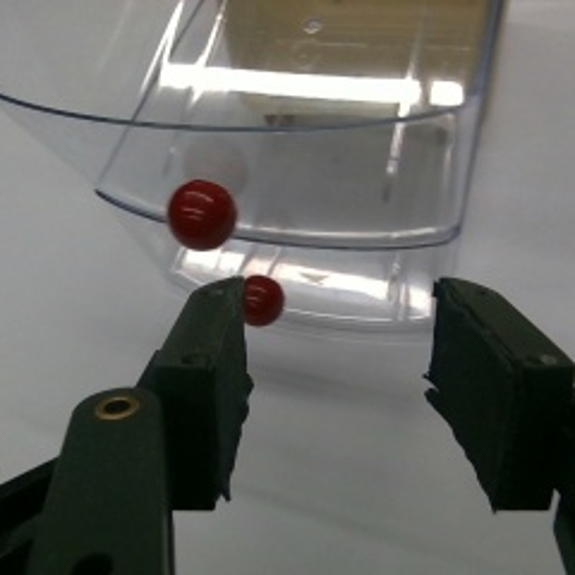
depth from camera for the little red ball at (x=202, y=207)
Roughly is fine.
Around 5in.
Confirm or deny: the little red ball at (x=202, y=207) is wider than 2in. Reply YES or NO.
NO.
